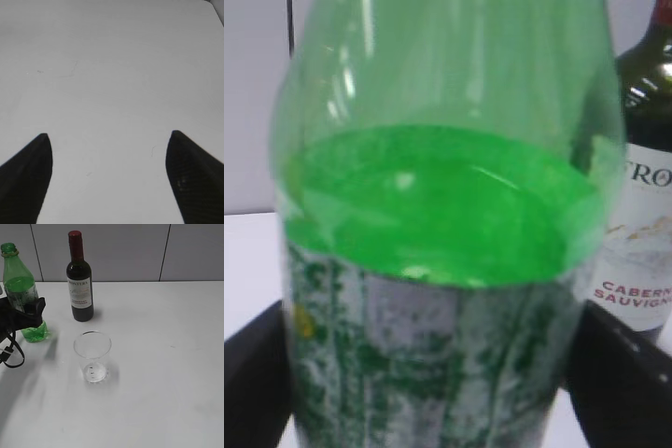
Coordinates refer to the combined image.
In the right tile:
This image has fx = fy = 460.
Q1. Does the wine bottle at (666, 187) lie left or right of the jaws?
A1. right

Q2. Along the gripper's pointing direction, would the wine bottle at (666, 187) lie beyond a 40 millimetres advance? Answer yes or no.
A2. yes

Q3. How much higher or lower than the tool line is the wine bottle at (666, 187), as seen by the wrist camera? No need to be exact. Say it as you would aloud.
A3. up nineteen millimetres

